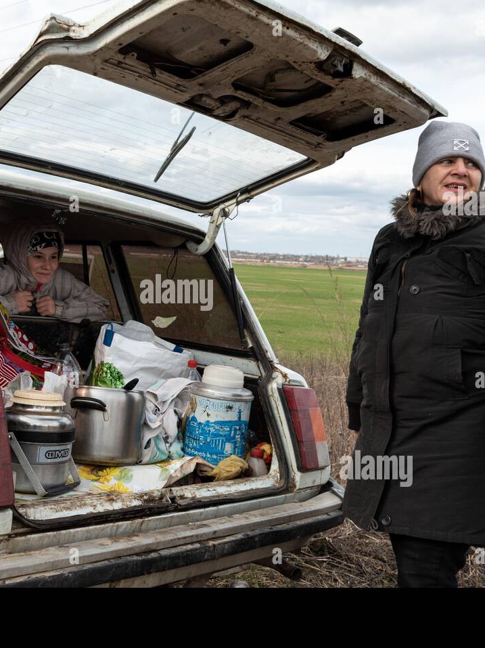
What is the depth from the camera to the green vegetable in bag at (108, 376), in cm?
351.8
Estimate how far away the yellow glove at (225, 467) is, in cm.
301.2
